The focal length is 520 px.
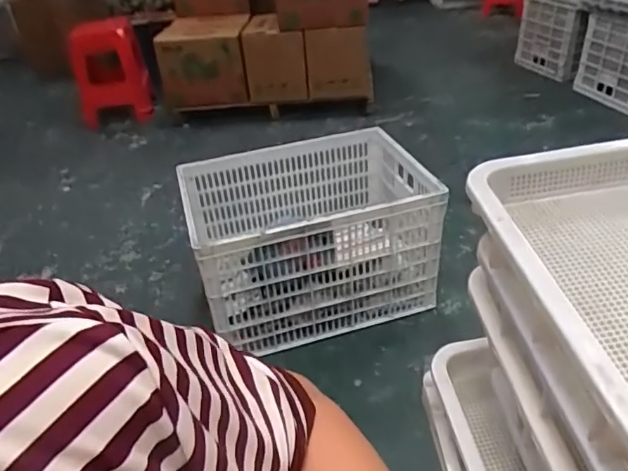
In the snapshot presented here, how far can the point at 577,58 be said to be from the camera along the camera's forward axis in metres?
2.557

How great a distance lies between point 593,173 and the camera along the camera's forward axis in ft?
1.911

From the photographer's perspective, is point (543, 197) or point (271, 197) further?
point (271, 197)

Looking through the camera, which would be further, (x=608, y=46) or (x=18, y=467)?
(x=608, y=46)

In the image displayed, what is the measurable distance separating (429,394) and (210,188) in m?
1.021

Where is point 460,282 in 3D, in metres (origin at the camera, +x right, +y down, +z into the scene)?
(0.450, 0.146, 1.599)

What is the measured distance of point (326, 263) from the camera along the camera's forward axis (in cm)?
135.6

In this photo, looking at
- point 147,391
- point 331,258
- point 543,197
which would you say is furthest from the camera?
point 331,258

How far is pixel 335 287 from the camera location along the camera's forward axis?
55.35 inches

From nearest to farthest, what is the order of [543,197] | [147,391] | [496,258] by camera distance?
[147,391] < [496,258] < [543,197]

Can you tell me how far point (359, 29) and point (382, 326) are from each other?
1.288 metres

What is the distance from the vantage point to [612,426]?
33.6cm

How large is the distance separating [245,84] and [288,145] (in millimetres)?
1302

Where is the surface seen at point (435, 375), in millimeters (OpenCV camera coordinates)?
(172, 198, 732)

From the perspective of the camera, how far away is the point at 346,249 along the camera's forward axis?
147.0cm

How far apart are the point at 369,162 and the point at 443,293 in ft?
1.536

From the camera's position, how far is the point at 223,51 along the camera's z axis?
2.571m

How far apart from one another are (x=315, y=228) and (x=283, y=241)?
0.086 meters

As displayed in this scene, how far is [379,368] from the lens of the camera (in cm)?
142.4

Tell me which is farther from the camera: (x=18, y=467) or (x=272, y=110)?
(x=272, y=110)

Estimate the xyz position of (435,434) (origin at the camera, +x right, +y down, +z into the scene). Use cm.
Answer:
(17.1, 28.1, 73.2)

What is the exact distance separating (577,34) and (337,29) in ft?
3.994

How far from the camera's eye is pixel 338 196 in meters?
1.737
